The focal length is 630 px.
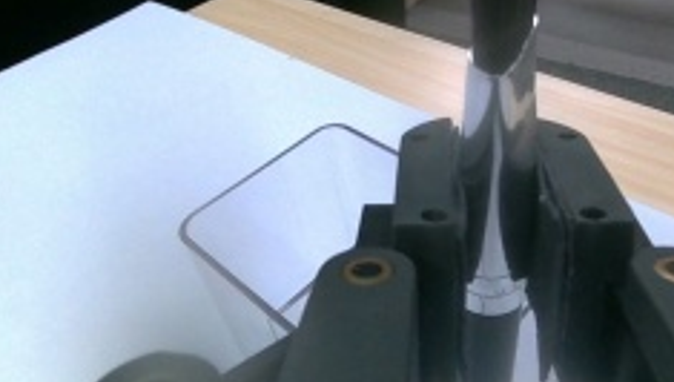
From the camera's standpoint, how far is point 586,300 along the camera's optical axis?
74 millimetres

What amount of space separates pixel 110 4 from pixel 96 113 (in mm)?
560

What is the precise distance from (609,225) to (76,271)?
0.30m

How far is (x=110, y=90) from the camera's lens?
45.3 centimetres

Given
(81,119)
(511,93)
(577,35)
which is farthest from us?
(577,35)

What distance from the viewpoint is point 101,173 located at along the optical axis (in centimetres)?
38.3

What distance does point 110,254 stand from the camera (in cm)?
33.1

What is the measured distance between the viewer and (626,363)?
0.07m

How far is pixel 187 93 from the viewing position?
0.43m

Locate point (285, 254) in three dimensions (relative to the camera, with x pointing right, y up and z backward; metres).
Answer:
(-0.015, -0.020, -0.205)

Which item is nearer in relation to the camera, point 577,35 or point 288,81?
point 288,81

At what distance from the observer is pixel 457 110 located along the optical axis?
400 millimetres

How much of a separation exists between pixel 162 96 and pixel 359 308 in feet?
1.31

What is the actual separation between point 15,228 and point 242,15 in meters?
0.28

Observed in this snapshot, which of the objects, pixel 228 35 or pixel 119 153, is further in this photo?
pixel 228 35

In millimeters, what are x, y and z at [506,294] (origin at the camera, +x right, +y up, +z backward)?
(25, -15, -91)

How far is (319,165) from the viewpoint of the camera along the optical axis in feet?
0.67

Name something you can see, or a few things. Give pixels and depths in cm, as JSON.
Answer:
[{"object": "makeup brush", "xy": [506, 78], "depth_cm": 7.7}]
